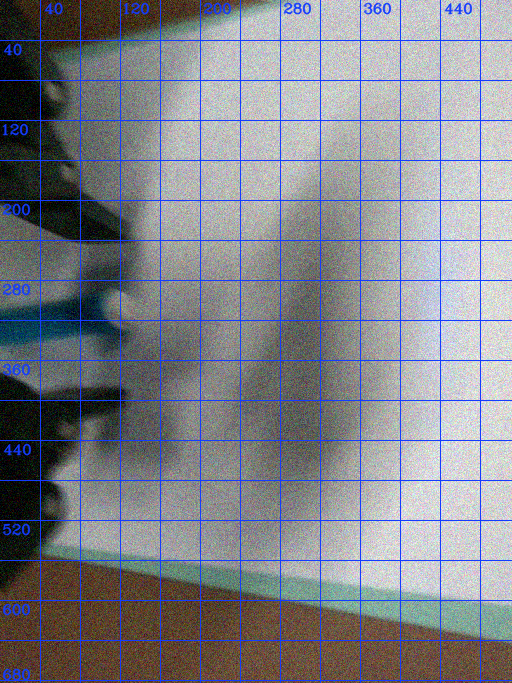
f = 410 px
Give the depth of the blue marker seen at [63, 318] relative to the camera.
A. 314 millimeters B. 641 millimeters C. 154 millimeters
C
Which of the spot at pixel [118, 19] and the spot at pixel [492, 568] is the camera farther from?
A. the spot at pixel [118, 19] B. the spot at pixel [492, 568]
A
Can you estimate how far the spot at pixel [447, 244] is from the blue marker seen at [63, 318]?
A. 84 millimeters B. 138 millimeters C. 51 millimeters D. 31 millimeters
B
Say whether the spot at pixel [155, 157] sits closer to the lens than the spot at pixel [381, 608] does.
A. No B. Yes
A
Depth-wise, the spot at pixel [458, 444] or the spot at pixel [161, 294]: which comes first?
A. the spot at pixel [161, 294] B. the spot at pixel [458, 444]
B
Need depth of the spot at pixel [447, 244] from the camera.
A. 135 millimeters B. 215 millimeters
A
